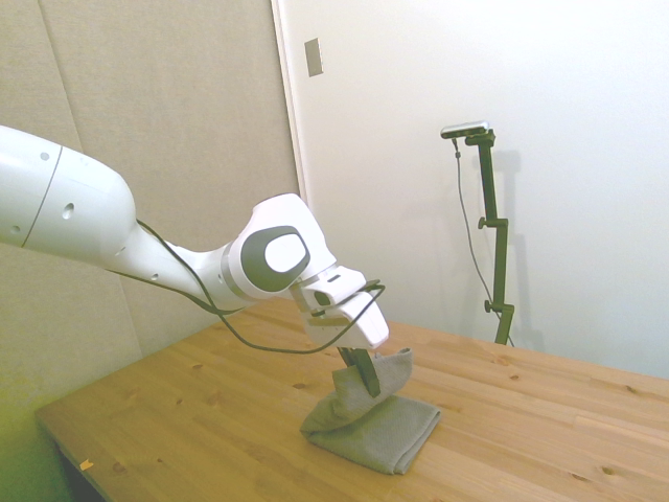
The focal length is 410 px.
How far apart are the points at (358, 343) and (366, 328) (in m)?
0.04
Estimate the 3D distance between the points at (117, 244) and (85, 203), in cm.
6.0
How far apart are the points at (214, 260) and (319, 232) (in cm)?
15.6
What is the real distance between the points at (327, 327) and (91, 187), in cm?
38.3
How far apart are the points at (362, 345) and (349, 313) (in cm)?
6.1
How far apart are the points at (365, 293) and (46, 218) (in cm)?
37.9
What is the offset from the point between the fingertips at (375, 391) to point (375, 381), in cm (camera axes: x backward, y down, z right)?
0.9, -1.9, -0.1
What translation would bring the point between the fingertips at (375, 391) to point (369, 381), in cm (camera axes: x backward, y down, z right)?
1.6, -2.2, -1.1
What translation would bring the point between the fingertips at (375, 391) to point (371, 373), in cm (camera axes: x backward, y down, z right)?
1.3, -3.2, -0.8
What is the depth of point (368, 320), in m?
0.56
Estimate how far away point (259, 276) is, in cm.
52.1
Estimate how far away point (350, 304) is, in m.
0.56
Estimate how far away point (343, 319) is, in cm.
60.2
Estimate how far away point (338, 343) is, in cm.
64.7
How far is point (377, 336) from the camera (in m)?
0.56
